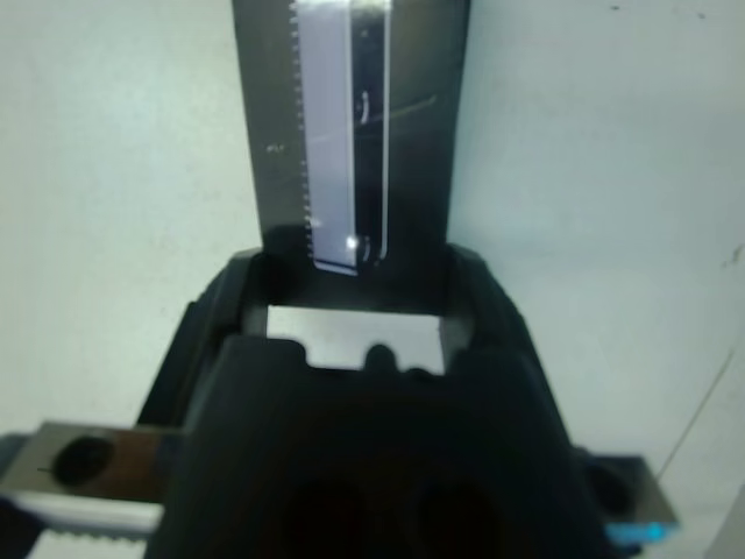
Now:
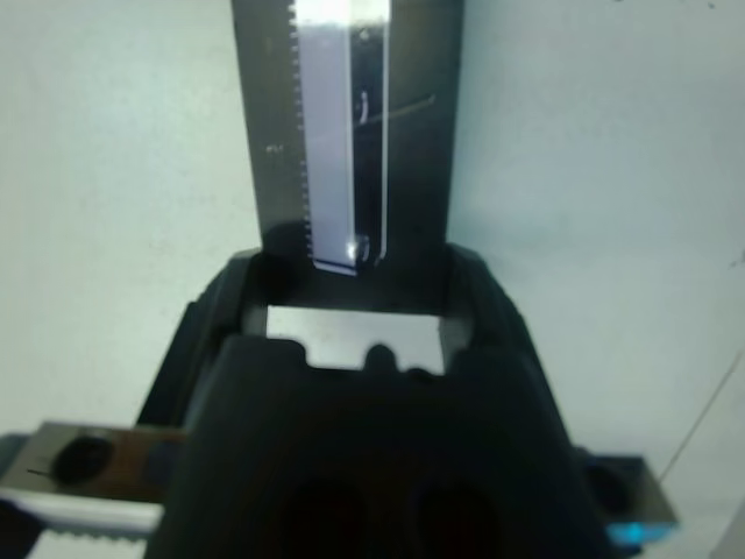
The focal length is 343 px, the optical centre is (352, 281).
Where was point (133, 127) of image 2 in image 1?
[137, 122]
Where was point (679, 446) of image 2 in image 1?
[676, 444]
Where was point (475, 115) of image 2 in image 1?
[479, 116]
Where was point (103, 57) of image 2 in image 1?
[108, 52]
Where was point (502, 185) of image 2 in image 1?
[504, 184]
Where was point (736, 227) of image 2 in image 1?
[728, 227]
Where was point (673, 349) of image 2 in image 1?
[669, 347]
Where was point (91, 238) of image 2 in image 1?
[89, 234]
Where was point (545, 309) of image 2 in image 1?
[546, 307]
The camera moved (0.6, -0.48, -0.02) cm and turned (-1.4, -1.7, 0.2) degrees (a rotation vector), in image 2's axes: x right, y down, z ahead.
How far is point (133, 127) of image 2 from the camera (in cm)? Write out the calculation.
Same point in image 1: (137, 122)
Lens distortion: small
With the camera's turn undone = (137, 122) rotated by (1.4, 1.7, -0.2) degrees = (148, 115)
Disparity in x = 148 - 133 = 15 px
Pixels from centre = 148 - 352 = -204 px
Depth = (focal length · move right - pixels from centre · move ahead) / disparity = (343 · 0.6 - (-204) · (-0.02)) / 15 = (205.8 - 4.08) / 15 = 201.72 / 15 = 13.4 cm
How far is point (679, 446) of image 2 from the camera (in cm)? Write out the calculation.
Same point in image 1: (676, 444)
Lens distortion: too large to triangulate
Depth by eye ≈ 16.9 cm
